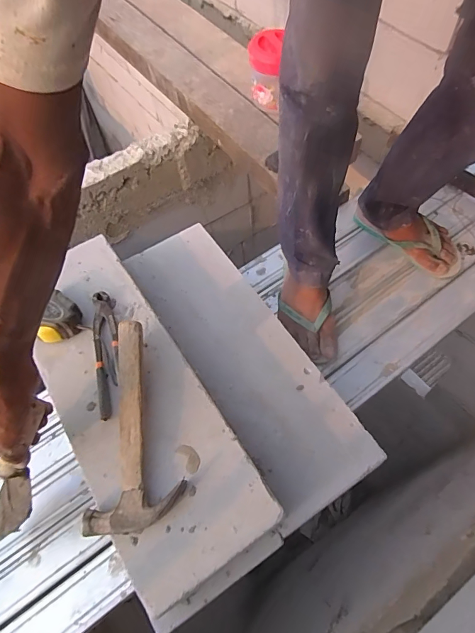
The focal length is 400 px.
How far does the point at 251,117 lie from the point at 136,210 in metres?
0.432

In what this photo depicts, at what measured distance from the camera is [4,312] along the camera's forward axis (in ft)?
1.218

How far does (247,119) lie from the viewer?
3.389ft

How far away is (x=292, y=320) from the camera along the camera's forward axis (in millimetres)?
772

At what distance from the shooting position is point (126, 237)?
1.278m

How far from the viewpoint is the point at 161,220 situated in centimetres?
131.1

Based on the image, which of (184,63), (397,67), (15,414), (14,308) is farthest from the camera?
(184,63)

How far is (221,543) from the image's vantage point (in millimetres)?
494

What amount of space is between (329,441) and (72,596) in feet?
1.476

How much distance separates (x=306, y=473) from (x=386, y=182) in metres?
0.523

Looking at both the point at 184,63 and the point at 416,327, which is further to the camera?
the point at 184,63

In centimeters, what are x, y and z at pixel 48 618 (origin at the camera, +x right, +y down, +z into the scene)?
(-27.4, 44.3, 59.5)

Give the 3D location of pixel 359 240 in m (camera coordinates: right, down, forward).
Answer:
(0.286, -0.177, 0.911)

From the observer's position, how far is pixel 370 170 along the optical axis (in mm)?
1167

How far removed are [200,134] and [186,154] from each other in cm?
7.0

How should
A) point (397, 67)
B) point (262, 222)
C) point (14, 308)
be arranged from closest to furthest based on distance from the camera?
point (14, 308) < point (397, 67) < point (262, 222)

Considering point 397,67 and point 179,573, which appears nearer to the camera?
point 179,573

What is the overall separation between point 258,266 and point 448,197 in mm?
481

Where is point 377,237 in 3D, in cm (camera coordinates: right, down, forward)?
(32.5, -18.1, 89.9)

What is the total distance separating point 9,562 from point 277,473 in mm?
440

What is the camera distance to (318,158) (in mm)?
555

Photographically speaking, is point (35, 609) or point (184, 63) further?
point (184, 63)

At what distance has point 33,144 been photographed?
278mm
